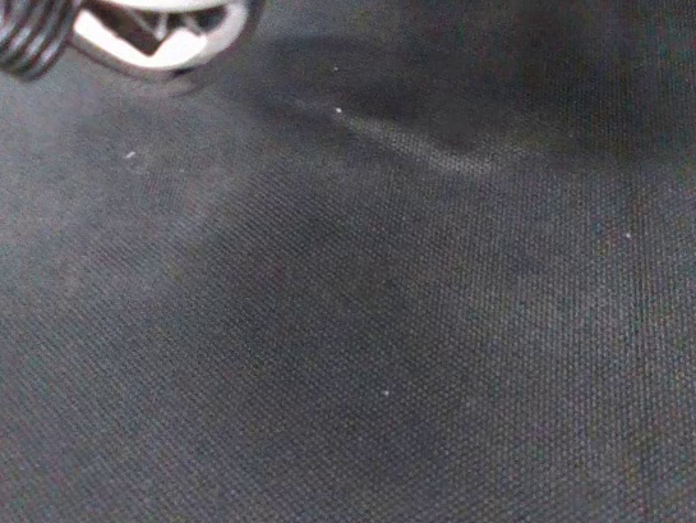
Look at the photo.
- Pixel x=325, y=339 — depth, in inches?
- Measured from the camera, pixel x=325, y=339 is 4.7 inches away.
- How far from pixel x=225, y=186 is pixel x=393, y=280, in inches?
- The vector from pixel x=393, y=280 to pixel x=225, y=186 has a length of 1.5 inches.
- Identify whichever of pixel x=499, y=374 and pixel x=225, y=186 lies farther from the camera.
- From the camera's viewpoint, the farther of pixel x=499, y=374 and pixel x=225, y=186 is pixel x=225, y=186.
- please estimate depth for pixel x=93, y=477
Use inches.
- Pixel x=93, y=477 sits 4.4 inches from the camera.
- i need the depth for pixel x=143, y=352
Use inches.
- In camera coordinates, pixel x=143, y=352 has a depth of 4.9 inches.
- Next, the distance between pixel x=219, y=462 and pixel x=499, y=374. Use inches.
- Pixel x=499, y=374 lies at a distance from pixel x=219, y=462 of about 1.7 inches.
